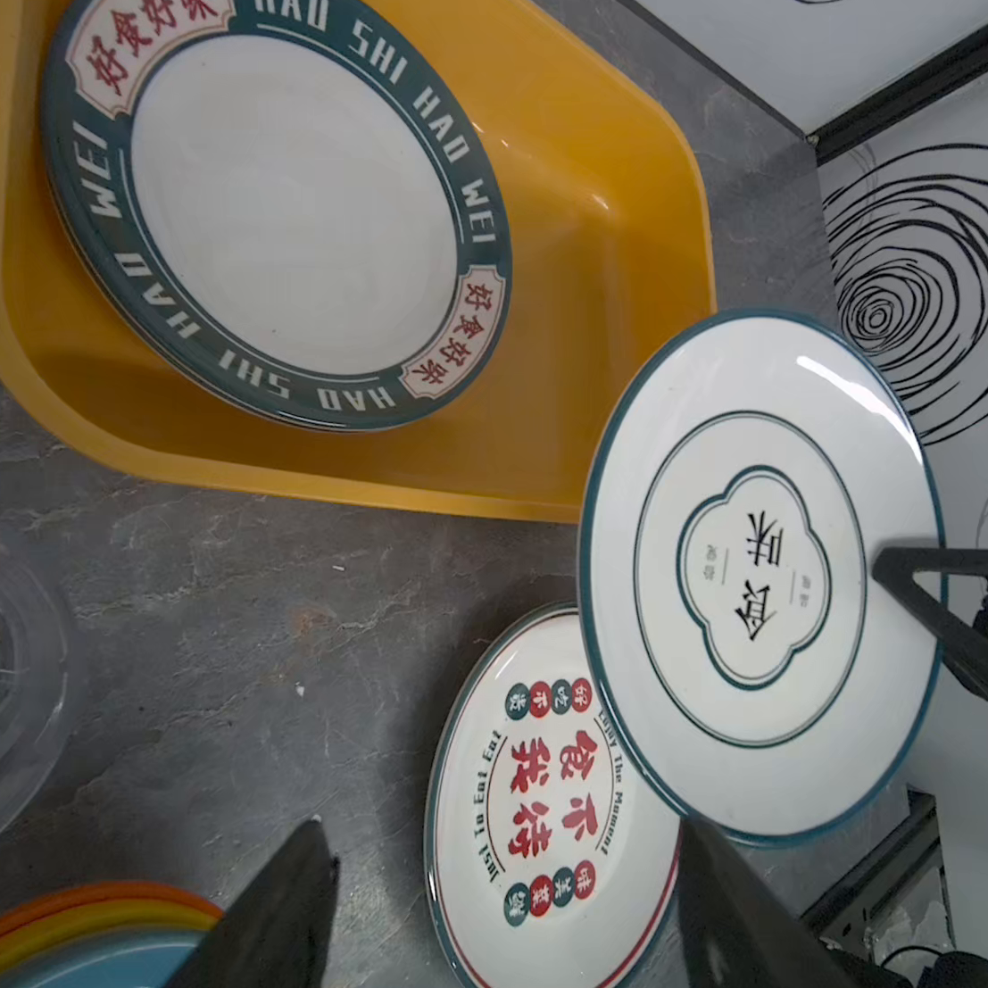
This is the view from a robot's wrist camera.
> To centre the plate at pixel (761, 662) in the photo, should the plate at pixel (761, 662) be slid right or left, as seen from the camera?
Left
> Which side should I shove the plate at pixel (761, 662) from, right or left, so it slides out of the frame across the more distant side edge?
Right
